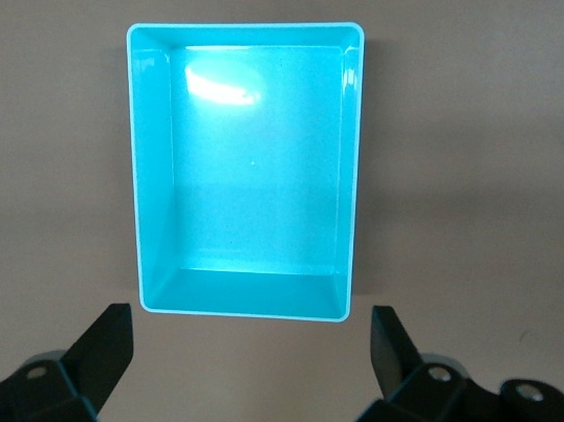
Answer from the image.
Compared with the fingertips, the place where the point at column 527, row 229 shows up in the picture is higher.
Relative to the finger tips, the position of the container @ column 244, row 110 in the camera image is higher.
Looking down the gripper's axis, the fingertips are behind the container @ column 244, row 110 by 14.4 inches.
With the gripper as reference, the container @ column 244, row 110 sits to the left.
